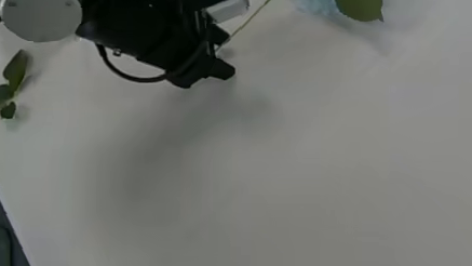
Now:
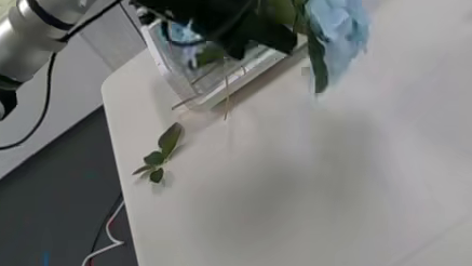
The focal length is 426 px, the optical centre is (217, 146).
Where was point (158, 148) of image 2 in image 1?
[4, 81]
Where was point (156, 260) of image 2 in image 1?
[24, 201]
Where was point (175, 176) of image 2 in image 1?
[31, 111]
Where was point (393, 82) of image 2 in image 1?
out of view
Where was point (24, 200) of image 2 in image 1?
out of view
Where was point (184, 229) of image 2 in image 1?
[50, 164]
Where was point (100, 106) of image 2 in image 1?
out of view
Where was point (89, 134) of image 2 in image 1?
out of view
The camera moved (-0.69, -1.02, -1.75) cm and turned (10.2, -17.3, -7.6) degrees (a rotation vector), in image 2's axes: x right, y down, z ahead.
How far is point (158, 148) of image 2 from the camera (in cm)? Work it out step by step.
In image 1: (4, 81)
Lens distortion: small
With the camera's turn undone = (4, 81) rotated by (-10.2, 17.3, 7.6) degrees = (154, 143)
Shift in y = 143 - 148 = -5 px, too small to triangulate
Estimated depth ≈ 81.6 cm
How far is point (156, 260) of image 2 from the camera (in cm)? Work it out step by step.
In image 1: (24, 201)
Lens distortion: small
With the camera's turn undone = (24, 201) rotated by (-10.2, 17.3, 7.6) degrees = (150, 256)
Shift in x = 150 - 156 = -6 px, too small to triangulate
Estimated depth ≈ 63.3 cm
